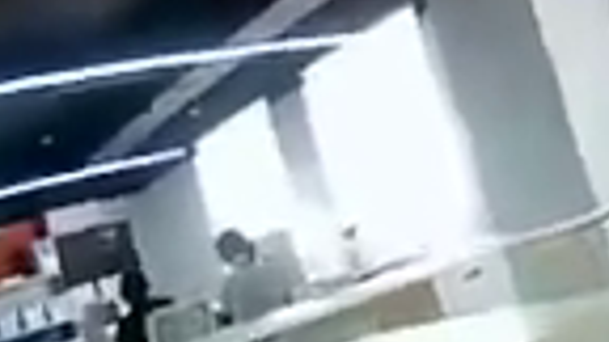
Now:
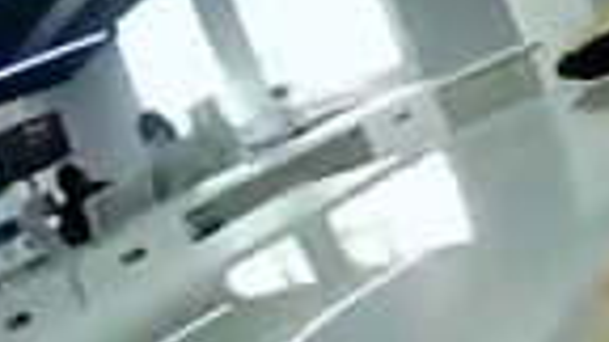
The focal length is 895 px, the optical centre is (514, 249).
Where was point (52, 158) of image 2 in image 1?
[118, 266]
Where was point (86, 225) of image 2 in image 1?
[145, 340]
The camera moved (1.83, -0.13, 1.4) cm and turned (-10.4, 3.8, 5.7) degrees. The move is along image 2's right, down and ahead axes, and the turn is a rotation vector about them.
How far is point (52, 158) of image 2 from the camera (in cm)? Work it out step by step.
In image 1: (118, 266)
Lens distortion: too large to triangulate
Estimated depth ~ 486.4 cm
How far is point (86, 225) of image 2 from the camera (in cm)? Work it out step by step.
In image 1: (145, 340)
Lens distortion: too large to triangulate
Estimated depth ~ 409.0 cm
